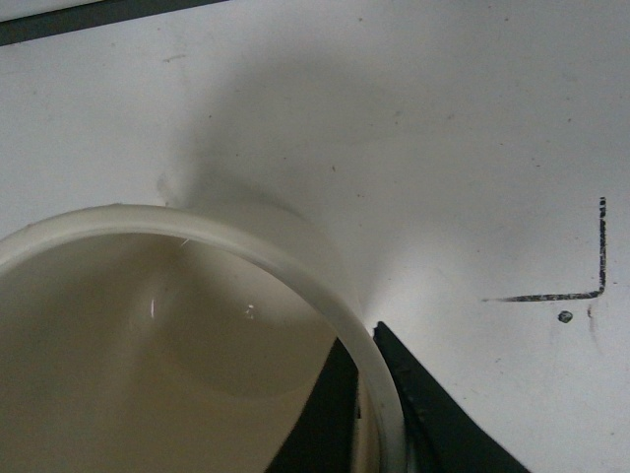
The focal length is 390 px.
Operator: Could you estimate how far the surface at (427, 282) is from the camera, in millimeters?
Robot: Approximately 151 millimeters.
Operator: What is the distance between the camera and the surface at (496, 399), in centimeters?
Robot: It's about 15.2 centimeters away.
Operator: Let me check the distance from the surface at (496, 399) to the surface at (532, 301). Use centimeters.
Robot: Looks like 4.1 centimeters.
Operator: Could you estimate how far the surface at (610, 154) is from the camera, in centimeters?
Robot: It's 13.5 centimeters away.
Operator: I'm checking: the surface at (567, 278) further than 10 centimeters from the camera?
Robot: Yep.
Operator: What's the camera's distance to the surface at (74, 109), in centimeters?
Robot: About 16.6 centimeters.
